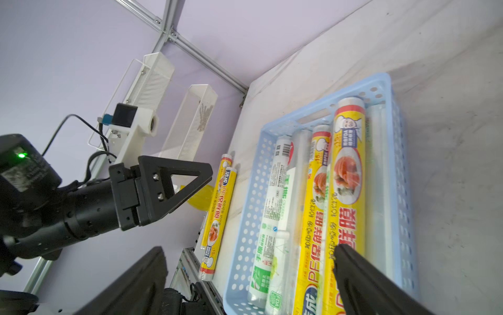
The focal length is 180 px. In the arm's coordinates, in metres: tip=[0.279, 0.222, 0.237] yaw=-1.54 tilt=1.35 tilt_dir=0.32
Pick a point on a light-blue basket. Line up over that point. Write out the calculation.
Light-blue basket: pixel (372, 89)
Going straight down, the gripper lands at: (405, 293)
Offset right in the picture ≈ 0.090 m, after correcting for the viewing angle (in raw pixels, the point is left of the landing spot)
Offset up in the picture ≈ 0.197 m
Picture right, in the arm's axes = (cos(yaw), sin(yaw)) = (cos(-1.54), sin(-1.54)) = (0.031, -1.000)
Picture up, in the arm's axes = (-sin(yaw), cos(yaw)) = (1.000, 0.031)
Move = offset right * picture right + offset up * picture up = 0.090 * (0.031, -1.000) + 0.197 * (1.000, 0.031) = (0.200, -0.084) m
New position = tip + move = (0.279, 0.222) + (0.200, -0.084) = (0.479, 0.138) m
Distance to move = sqrt(0.200^2 + (-0.084)^2) = 0.217 m
Lined up before moving (within 0.02 m)? 0.217 >= 0.02, so no
